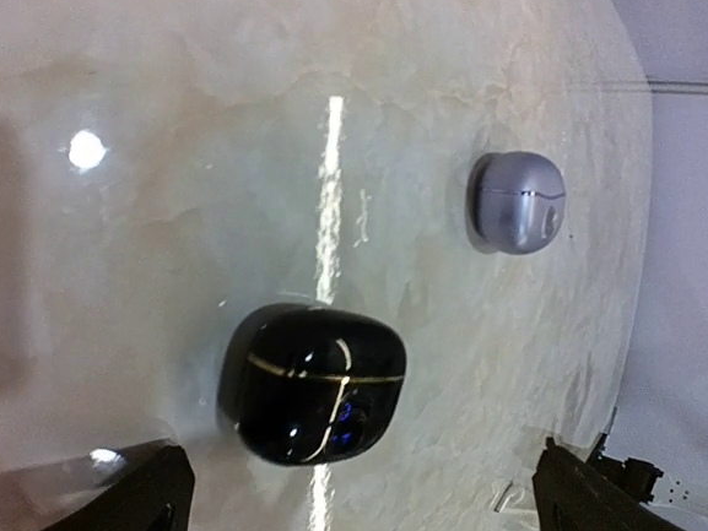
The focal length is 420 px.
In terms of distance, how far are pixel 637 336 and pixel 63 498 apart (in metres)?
0.98

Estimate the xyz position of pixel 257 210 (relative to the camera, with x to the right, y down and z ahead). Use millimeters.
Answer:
(-25, -14, 106)

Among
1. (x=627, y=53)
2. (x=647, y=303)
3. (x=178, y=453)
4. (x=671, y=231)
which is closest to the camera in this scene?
(x=178, y=453)

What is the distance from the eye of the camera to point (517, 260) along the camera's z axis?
22.3 cm

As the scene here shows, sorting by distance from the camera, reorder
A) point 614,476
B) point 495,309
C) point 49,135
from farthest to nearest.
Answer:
point 614,476
point 495,309
point 49,135

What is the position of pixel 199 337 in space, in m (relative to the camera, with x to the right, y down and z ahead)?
(-0.039, 0.018, 0.100)

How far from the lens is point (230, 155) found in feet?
0.32

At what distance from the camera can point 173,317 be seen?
0.09 meters

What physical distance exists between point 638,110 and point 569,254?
1.368ft

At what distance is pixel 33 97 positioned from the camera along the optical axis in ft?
0.21

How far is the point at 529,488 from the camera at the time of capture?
355mm

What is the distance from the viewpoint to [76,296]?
0.08 meters

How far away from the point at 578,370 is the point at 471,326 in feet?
0.92

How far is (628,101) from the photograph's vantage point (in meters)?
0.44

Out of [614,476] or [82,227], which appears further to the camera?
[614,476]

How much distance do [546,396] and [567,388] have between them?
0.07 m

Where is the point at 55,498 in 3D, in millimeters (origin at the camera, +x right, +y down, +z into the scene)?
(-74, 58, 74)

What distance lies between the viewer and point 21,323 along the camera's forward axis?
0.07m

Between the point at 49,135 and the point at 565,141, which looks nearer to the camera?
the point at 49,135

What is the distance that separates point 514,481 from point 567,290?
170 mm

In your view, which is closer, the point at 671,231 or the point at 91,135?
the point at 91,135

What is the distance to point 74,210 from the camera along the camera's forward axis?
0.07m

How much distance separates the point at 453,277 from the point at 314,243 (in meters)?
0.08
